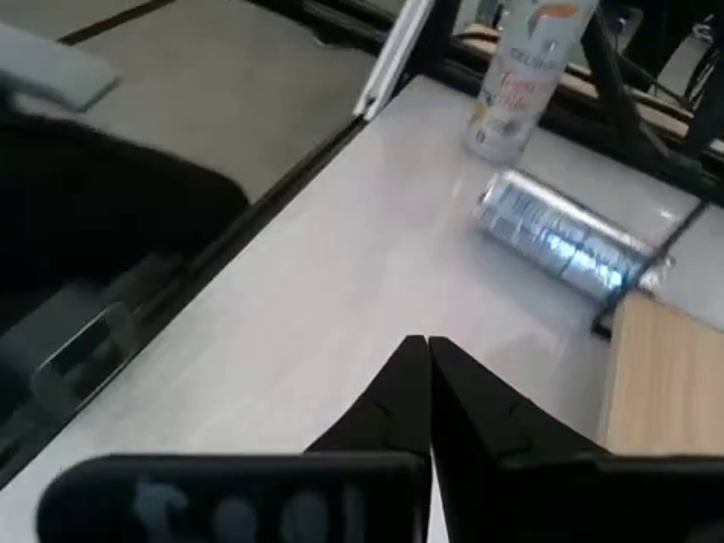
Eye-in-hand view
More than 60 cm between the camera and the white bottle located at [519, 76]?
No.
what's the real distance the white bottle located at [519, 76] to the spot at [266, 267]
24.1 cm.
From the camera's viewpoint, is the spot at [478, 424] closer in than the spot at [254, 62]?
Yes.
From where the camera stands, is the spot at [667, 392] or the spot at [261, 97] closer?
The spot at [667, 392].
